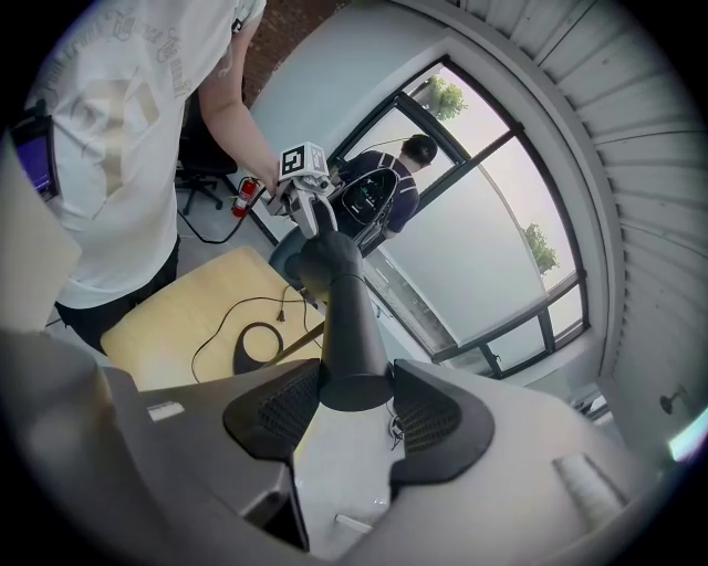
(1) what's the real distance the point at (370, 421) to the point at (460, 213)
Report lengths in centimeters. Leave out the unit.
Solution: 214
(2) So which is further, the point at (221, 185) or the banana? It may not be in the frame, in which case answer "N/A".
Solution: N/A
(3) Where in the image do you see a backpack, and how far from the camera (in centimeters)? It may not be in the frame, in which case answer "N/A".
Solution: (381, 187), 87 cm
